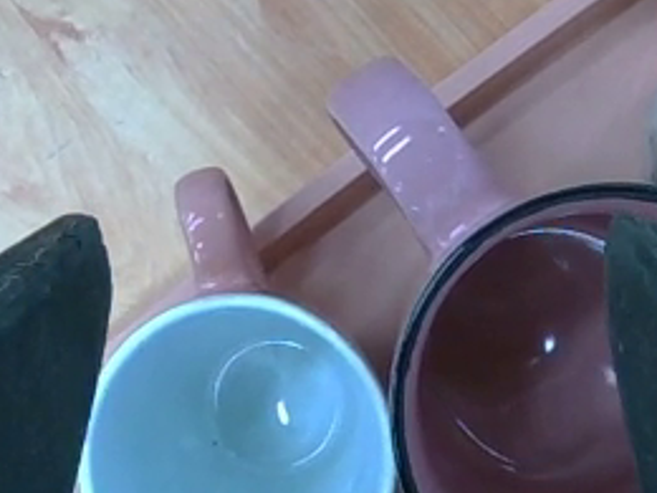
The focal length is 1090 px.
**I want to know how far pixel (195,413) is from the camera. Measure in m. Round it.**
I'd estimate 0.30 meters.

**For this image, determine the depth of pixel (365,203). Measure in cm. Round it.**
I'd estimate 32 centimeters.

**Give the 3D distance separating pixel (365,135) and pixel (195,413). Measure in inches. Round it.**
4 inches

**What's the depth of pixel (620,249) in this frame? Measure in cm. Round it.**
I'd say 14 centimeters.

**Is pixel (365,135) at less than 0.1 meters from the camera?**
No.

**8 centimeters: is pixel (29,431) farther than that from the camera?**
Yes.

